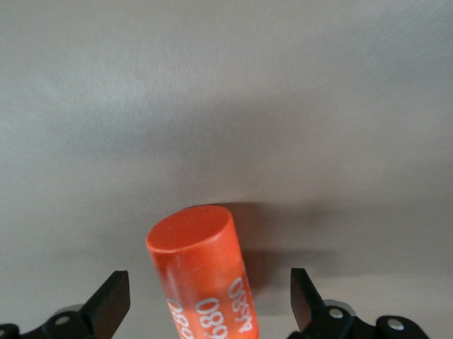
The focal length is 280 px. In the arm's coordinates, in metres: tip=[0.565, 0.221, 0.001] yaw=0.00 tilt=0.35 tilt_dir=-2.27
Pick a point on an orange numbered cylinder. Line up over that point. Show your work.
Orange numbered cylinder: at (202, 276)
Spot straight below the gripper: (211, 276)
Error right in the picture ~ 0.005 m (as if seen from straight overhead; perspective puts the point's pixel left of the landing spot)
Error up in the picture ~ 0.025 m
Picture right, in the arm's axes = (cos(yaw), sin(yaw)) = (cos(0.00), sin(0.00)) = (1.000, 0.000)
Picture up, in the arm's axes = (-sin(yaw), cos(yaw)) = (0.000, 1.000)
Move = error right * picture right + error up * picture up = 0.005 * (1.000, 0.000) + 0.025 * (0.000, 1.000) = (0.005, 0.025) m
New position = tip + move = (0.565, 0.221) + (0.005, 0.025) = (0.570, 0.246) m
Distance to move = sqrt(0.005**2 + 0.025**2) = 0.025 m
Lined up to begin with (within 0.02 m)? 0.025 >= 0.02, so no
